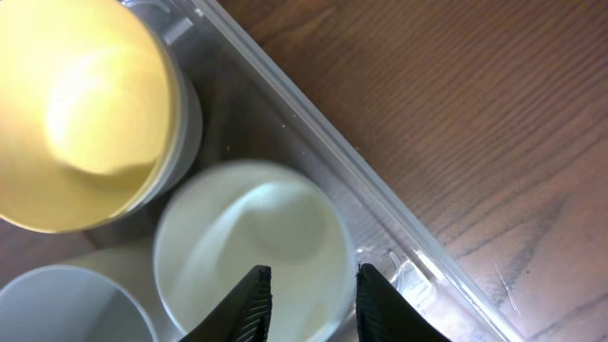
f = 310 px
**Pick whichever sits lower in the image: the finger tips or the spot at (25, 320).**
The spot at (25, 320) is lower in the image.

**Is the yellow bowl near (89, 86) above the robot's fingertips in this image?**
Yes.

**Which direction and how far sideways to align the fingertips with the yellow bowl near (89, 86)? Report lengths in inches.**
The side offset from the fingertips to the yellow bowl near (89, 86) works out to 5 inches left.

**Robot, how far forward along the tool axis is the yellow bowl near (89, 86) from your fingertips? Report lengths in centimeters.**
Ignoring sideways offset, the yellow bowl near (89, 86) is ahead of the fingertips along the gripper's pointing direction by 12 centimeters.

